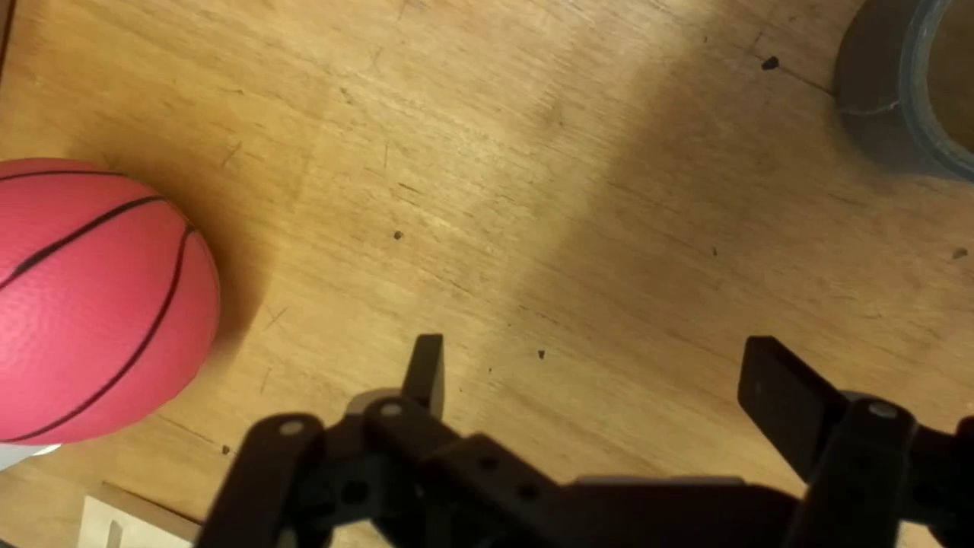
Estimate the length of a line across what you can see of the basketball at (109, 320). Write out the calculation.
True span ≈ 10.6 cm
Edges: (109, 173), (109, 433)
Span in pixels = 433 - 173 = 260 px
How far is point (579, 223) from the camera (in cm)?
25.9
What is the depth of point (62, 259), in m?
0.192
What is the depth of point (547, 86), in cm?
24.5
